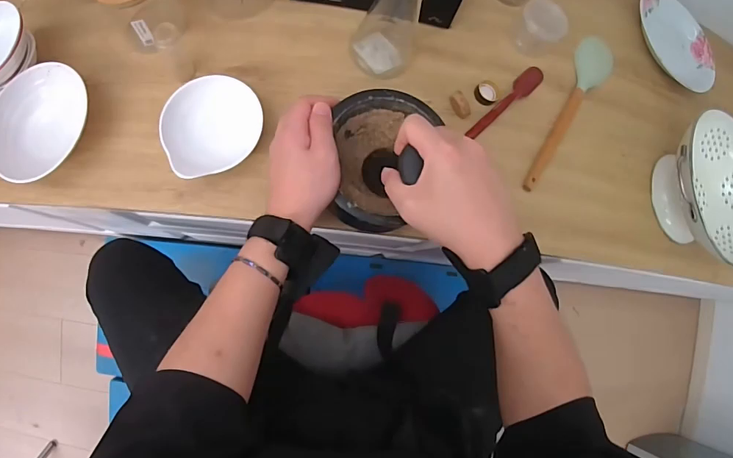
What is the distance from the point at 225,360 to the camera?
33.1cm

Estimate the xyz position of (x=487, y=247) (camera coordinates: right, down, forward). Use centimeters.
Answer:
(9.0, 1.3, 33.1)

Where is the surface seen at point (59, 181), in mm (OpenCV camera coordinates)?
(-372, -69, 459)

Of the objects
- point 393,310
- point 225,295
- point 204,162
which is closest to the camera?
point 225,295

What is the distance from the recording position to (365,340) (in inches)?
23.63

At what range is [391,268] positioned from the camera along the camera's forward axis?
1.121 metres

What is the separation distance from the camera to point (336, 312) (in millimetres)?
643

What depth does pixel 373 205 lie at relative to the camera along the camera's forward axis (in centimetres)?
44.0

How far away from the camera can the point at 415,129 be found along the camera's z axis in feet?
1.136

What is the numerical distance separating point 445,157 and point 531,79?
32.7 centimetres

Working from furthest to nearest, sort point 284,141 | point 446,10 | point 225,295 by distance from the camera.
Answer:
point 446,10
point 284,141
point 225,295

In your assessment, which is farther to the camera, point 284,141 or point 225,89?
point 225,89

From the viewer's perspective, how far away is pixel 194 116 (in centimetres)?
45.0

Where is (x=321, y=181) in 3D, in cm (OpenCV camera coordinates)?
(-3.9, -4.1, 38.7)

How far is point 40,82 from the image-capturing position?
410 mm

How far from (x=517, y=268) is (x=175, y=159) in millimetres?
351

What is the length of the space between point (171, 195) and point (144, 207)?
37 millimetres

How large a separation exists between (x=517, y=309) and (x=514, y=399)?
0.084 m

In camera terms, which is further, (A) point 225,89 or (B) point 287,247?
(A) point 225,89

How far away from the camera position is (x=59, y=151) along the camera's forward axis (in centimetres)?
41.3

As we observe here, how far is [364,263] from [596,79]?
68.8cm

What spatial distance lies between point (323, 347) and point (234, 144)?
282mm
